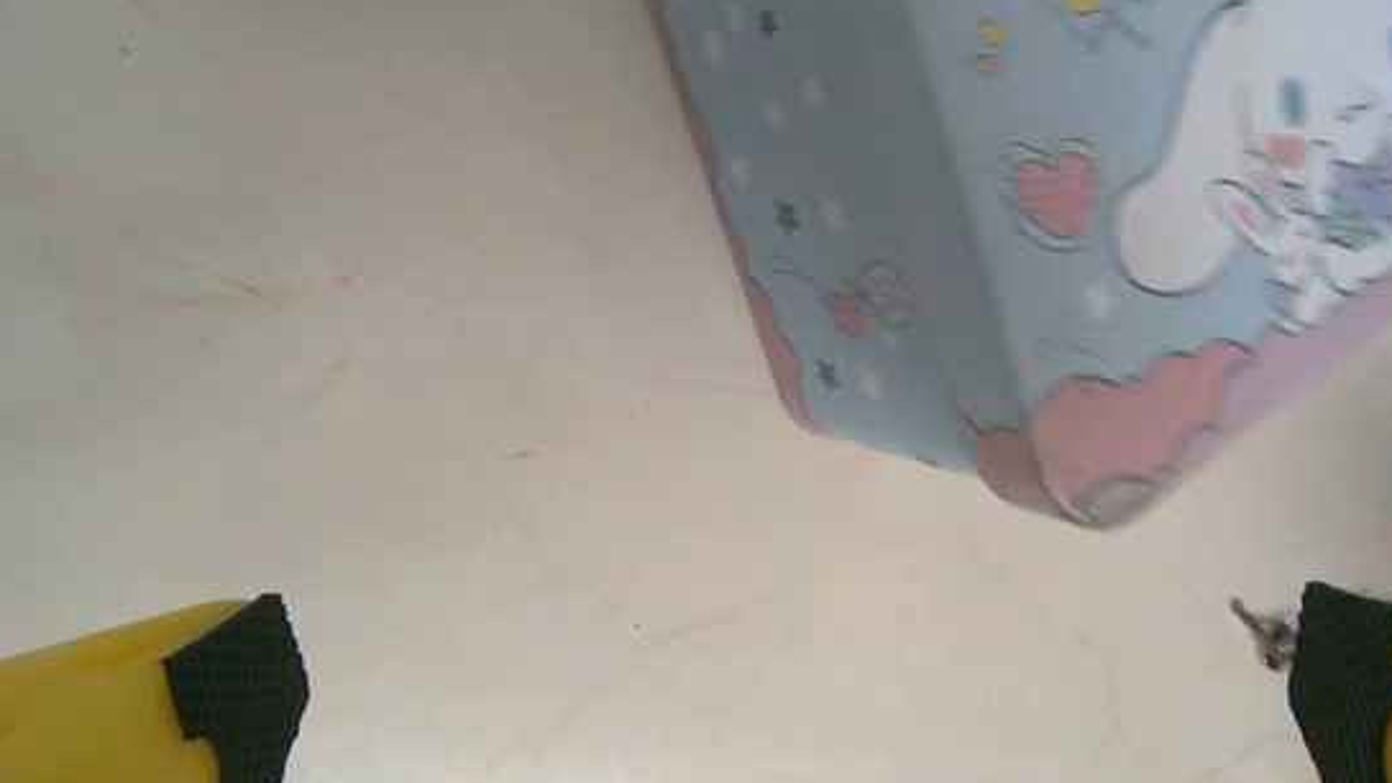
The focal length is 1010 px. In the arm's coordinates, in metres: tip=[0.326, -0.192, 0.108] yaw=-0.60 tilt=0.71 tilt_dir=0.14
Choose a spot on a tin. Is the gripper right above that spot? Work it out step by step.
Tin: pixel (1106, 75)
Where the gripper would land: (498, 484)
Offset right in the picture: about 0.065 m
Offset up in the picture: about 0.063 m
Picture right, in the arm's axes = (cos(yaw), sin(yaw)) = (cos(-0.60), sin(-0.60)) = (0.825, -0.565)
Picture up, in the arm's axes = (-sin(yaw), cos(yaw)) = (0.565, 0.825)
Move = offset right * picture right + offset up * picture up = 0.065 * (0.825, -0.565) + 0.063 * (0.565, 0.825) = (0.089, 0.015) m
Target = tip + move = (0.326, -0.192) + (0.089, 0.015) = (0.415, -0.177) m
Length of the move = sqrt(0.089^2 + 0.015^2) = 0.090 m
Lined up (within 0.02 m)? 0.090 >= 0.02, so no
